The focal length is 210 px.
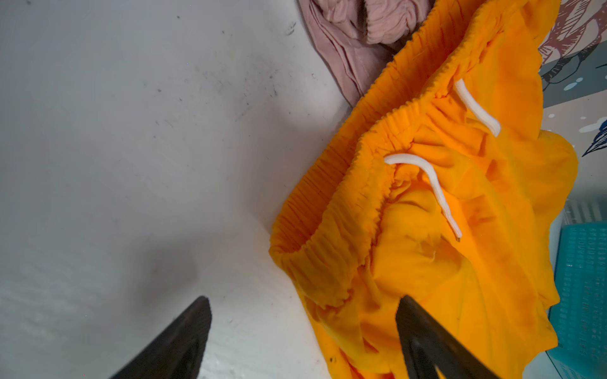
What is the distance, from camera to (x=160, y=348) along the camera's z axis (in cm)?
6.7

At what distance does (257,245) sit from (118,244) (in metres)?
0.064

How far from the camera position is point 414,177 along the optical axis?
0.480 ft

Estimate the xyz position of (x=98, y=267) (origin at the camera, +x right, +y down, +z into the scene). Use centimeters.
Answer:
(-8.7, 3.3, 9.1)

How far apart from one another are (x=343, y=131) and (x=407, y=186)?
5.5cm

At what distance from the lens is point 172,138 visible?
10.6 centimetres

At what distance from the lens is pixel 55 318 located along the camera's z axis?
8.4cm

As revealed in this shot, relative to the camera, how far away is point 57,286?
85 millimetres

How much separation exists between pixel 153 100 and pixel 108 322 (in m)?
0.095

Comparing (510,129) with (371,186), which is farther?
(510,129)

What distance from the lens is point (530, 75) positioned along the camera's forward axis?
217 mm

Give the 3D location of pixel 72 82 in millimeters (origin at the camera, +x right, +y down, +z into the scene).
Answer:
(-95, -39, 88)

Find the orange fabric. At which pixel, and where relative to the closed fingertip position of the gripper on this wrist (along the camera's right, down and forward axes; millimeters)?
[410, 249], offset (66, -14, 34)

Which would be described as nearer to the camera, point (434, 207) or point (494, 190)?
point (434, 207)

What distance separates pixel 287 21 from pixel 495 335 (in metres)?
0.327

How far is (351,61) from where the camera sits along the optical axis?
154 millimetres

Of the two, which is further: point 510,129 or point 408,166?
point 510,129

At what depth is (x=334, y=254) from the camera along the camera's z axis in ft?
0.336
